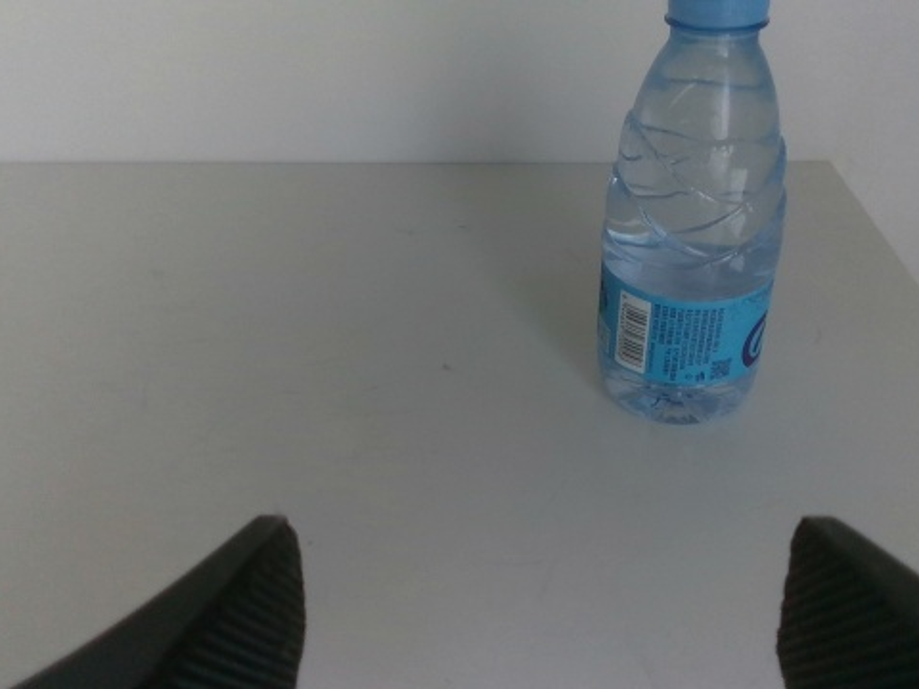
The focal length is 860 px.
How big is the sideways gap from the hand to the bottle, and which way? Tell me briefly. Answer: It's 2.4 inches right.
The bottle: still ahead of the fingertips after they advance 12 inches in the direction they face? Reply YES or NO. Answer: NO
